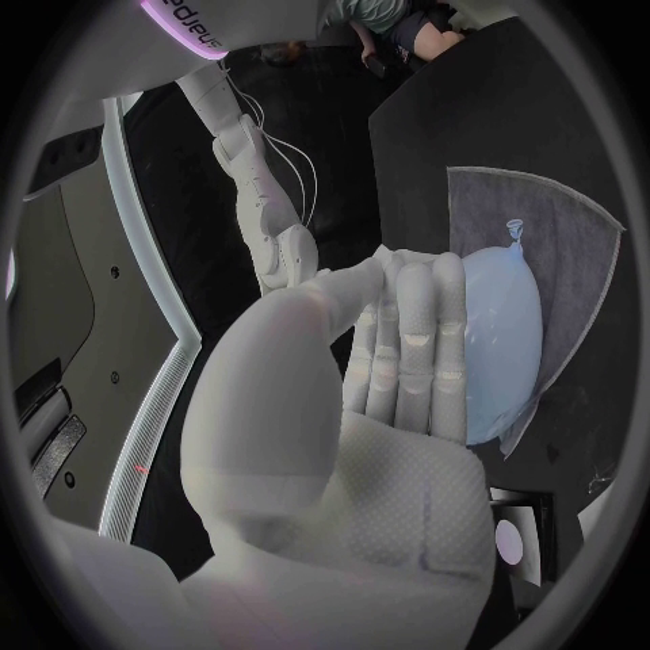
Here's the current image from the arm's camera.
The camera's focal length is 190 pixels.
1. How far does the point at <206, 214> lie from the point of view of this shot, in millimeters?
~1026 mm
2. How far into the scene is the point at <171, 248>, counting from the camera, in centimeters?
~113.1 cm
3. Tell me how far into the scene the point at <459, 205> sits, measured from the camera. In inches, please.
~9.1 in
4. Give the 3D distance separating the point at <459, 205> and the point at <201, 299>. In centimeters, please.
~173.5 cm
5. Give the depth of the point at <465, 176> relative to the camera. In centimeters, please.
~20.2 cm
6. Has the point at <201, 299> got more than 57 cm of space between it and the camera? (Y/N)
Y
